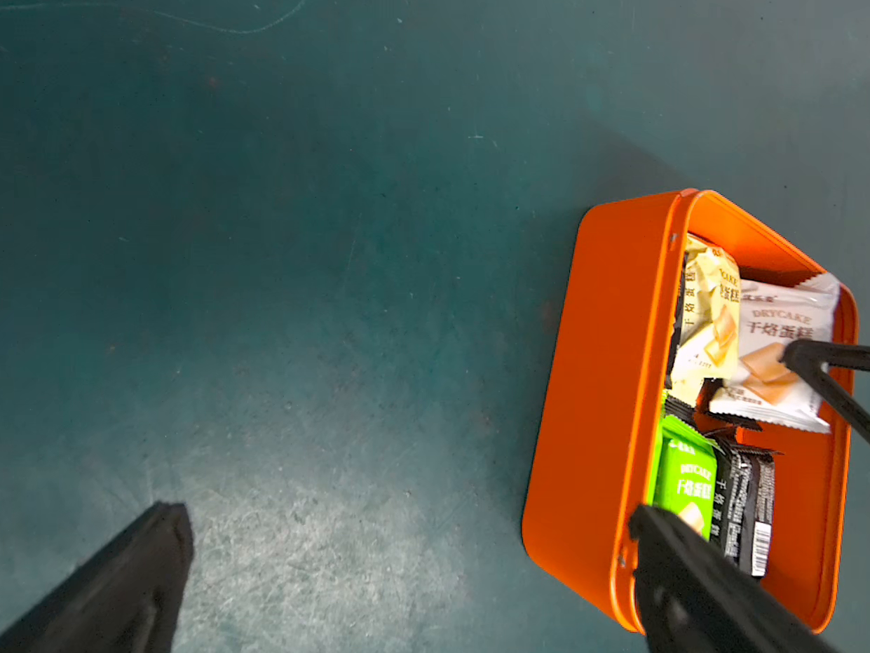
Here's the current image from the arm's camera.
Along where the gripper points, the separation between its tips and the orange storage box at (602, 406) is 10.1 cm.
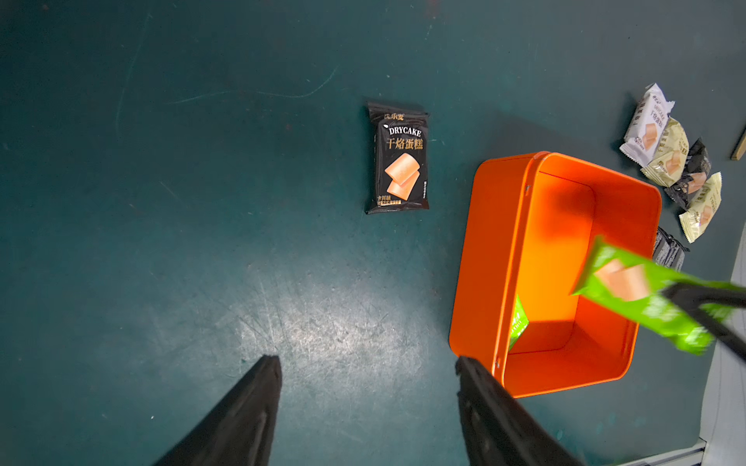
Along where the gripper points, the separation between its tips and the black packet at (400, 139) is 13.6 cm.
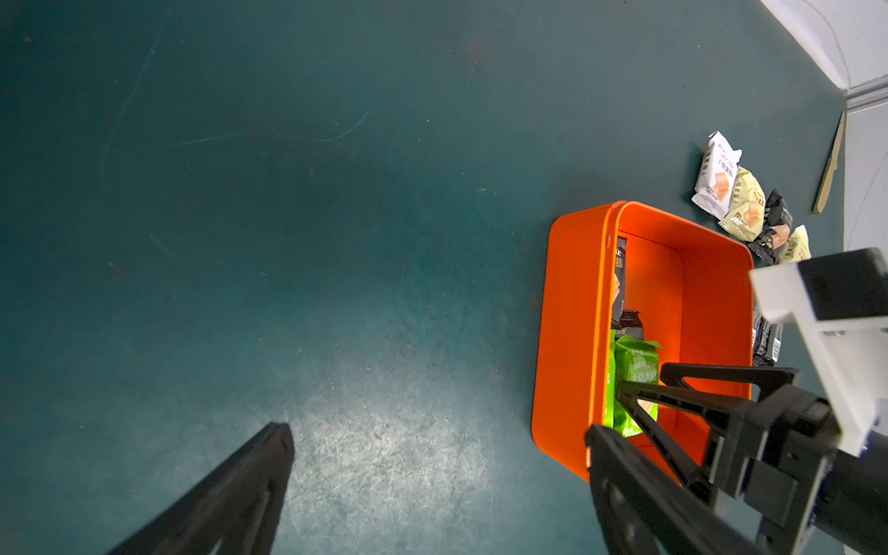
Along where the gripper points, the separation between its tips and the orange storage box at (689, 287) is 20.4 cm.
